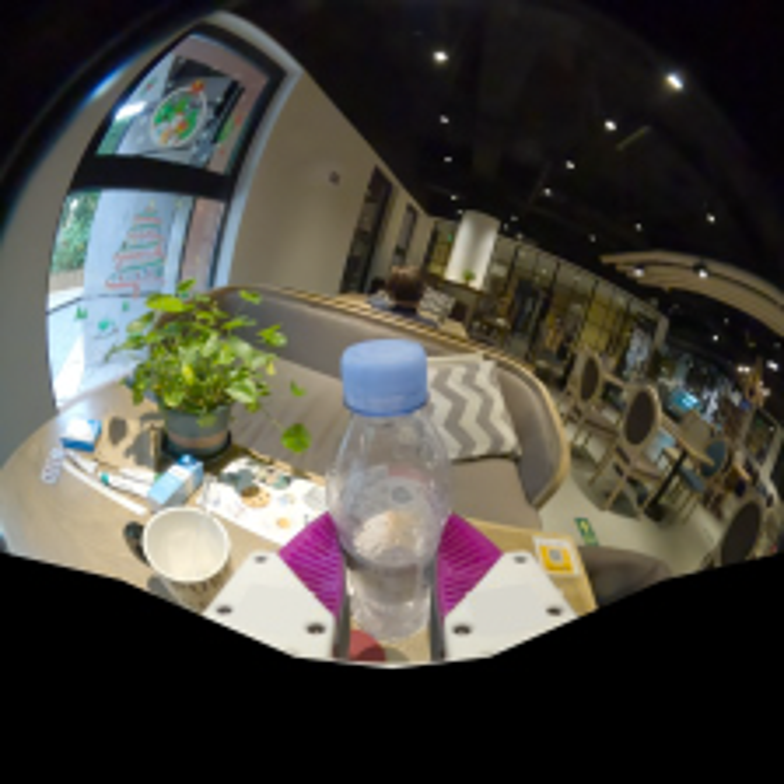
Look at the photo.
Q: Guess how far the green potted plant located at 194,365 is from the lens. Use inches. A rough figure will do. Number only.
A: 14
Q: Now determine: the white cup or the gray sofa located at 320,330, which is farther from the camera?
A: gray sofa
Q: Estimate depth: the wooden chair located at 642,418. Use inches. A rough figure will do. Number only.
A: 67
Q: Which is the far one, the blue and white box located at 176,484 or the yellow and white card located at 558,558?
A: yellow and white card
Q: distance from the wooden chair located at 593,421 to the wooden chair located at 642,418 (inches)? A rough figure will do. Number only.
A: 27
